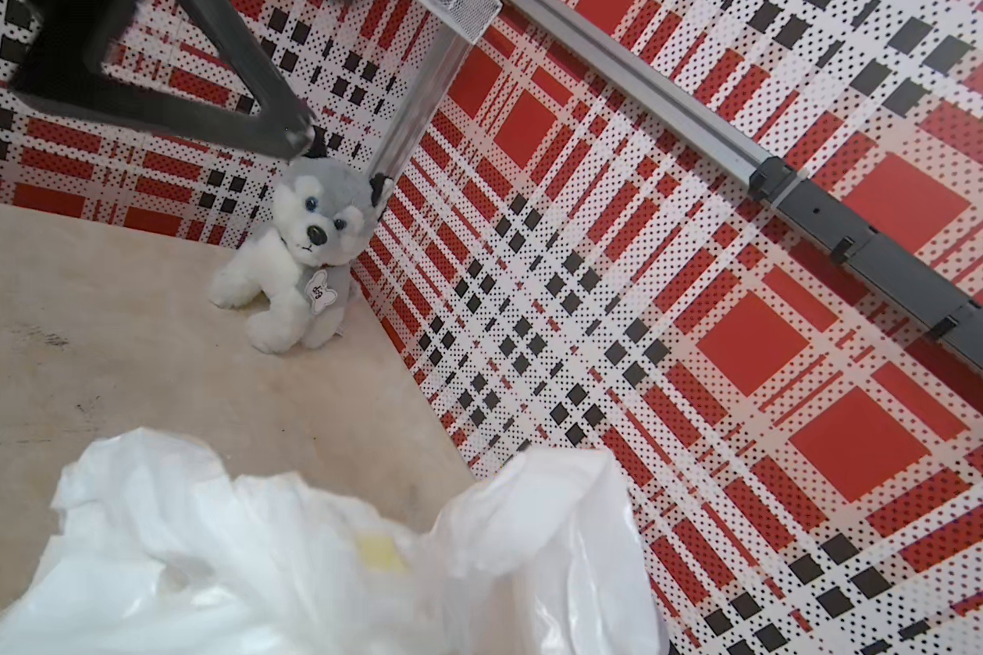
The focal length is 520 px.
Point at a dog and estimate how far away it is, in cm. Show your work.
Location: (297, 254)
Endpoints: (253, 346), (345, 165)
Size in pixels = sqrt((345 - 253)**2 + (346 - 165)**2) = 203 px
True size ~ 22.4 cm
Depth = focal length * true size / size in pixels = 520 * 22.4 / 203 = 57.4 cm
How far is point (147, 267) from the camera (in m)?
0.62
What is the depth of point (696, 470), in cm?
54.9
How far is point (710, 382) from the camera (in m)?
0.54
